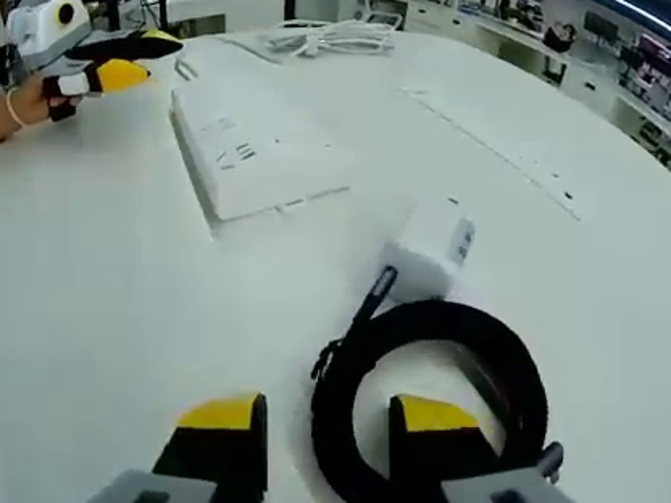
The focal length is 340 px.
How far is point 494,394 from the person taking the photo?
142 millimetres

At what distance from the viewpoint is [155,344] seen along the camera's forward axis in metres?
0.147

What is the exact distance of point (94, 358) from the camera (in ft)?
0.442

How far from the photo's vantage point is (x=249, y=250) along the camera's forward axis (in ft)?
0.641

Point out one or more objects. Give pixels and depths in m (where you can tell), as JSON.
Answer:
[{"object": "charger", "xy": [431, 253], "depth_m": 0.145}, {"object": "coiled black cable", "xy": [336, 423]}, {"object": "strip", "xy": [250, 149], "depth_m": 0.210}]

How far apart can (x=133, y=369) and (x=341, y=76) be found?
0.420 m

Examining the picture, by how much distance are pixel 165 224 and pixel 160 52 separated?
0.679ft

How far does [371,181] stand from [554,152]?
0.275 metres

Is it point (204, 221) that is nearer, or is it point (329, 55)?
point (204, 221)

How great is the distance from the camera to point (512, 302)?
0.610 feet

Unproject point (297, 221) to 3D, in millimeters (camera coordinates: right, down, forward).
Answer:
(-24, -19, 215)

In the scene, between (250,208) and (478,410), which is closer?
(478,410)

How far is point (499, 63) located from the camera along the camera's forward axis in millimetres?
724

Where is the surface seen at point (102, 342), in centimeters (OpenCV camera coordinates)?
(-12.0, 4.7, 14.2)

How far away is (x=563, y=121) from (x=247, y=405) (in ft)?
2.066

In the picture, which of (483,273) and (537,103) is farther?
(537,103)

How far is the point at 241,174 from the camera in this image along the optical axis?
195 mm

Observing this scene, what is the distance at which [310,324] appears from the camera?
16.6 centimetres
